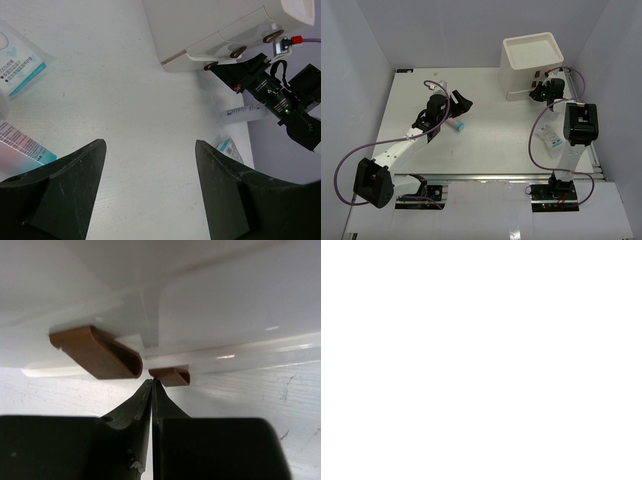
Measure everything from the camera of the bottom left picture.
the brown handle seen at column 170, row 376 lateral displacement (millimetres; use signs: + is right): +14
